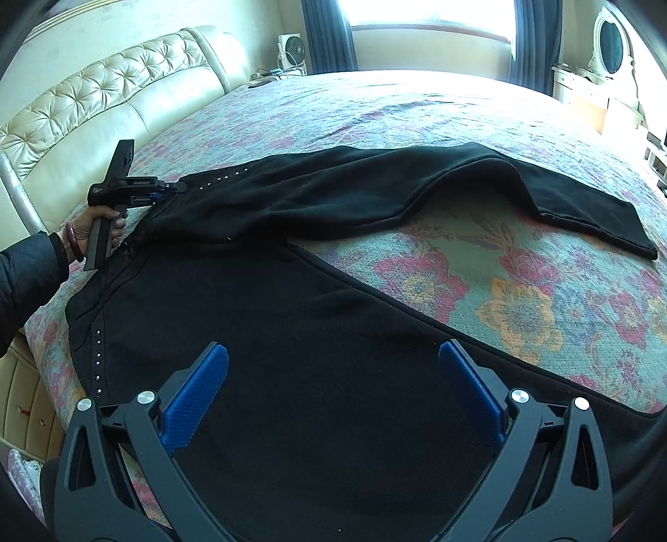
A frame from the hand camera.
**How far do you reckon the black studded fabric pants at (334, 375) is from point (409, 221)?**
Measured point to point, the black studded fabric pants at (334, 375) and point (409, 221) are 16.3 centimeters apart.

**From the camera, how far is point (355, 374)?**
The estimated depth of point (355, 374) from the camera is 15.7 centimeters.

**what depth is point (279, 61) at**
Point (279, 61) has a depth from the camera of 186.9 centimeters.

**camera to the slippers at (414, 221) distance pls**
I don't see any slippers in this image.

